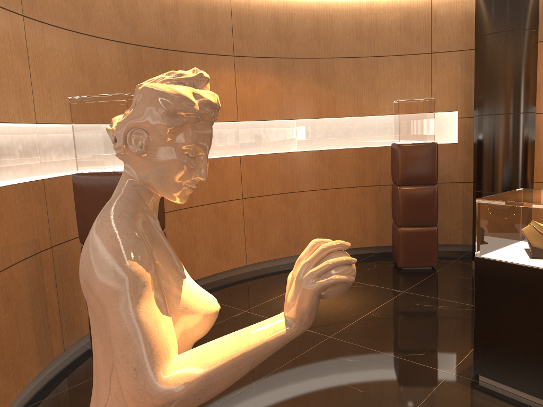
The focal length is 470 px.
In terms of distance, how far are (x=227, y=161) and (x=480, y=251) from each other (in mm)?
3212

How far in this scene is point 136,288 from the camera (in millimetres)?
772

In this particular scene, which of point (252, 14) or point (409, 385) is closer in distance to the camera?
point (409, 385)

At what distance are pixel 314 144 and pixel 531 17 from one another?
2.70 metres

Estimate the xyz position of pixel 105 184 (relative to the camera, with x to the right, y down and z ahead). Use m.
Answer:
(-1.09, -0.13, 3.08)

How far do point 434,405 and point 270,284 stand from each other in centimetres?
267

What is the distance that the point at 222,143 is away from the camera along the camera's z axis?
544 centimetres

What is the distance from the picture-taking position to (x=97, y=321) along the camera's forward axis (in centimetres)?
87

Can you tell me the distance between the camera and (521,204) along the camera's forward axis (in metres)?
2.74

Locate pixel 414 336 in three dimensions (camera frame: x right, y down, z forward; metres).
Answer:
(1.16, 1.09, 3.83)

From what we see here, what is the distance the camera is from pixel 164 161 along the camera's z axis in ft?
3.03

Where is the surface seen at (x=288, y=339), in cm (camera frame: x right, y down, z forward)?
(3, 24, 84)

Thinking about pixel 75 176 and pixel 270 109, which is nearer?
pixel 75 176

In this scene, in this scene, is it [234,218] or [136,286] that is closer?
[136,286]

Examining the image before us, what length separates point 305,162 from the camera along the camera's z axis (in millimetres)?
6024

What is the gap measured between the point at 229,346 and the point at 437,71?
19.5ft

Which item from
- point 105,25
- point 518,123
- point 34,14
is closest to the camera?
point 34,14

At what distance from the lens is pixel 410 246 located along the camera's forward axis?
5.53m

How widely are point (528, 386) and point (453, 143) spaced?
383cm

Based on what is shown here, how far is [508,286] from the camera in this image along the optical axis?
9.37 ft

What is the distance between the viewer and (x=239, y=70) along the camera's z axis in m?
5.48

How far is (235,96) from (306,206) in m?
1.67

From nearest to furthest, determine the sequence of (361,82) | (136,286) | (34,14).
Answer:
(136,286) < (34,14) < (361,82)
